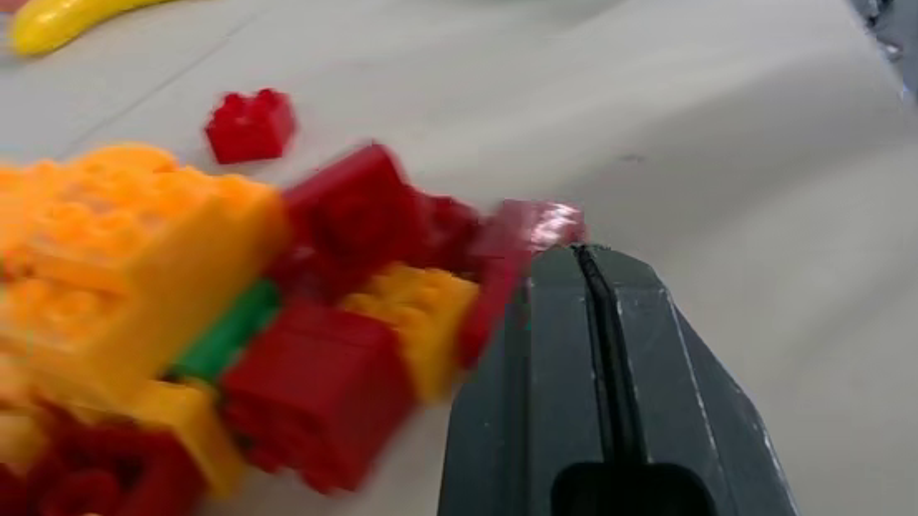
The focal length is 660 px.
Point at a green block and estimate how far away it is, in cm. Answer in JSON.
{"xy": [223, 334], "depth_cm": 16.7}
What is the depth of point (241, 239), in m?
0.17
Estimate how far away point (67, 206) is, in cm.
17.4
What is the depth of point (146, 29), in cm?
48.1
